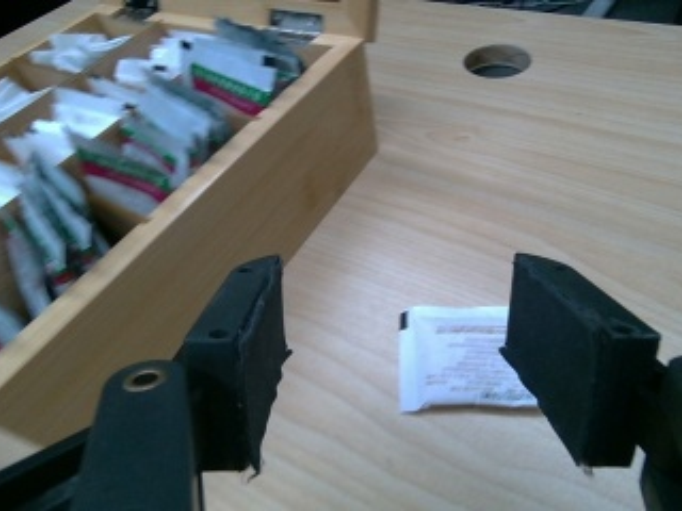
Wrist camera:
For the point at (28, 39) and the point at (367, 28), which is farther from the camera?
the point at (28, 39)
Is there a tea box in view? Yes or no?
yes
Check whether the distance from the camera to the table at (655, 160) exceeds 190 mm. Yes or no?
yes
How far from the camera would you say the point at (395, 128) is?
about 321 mm
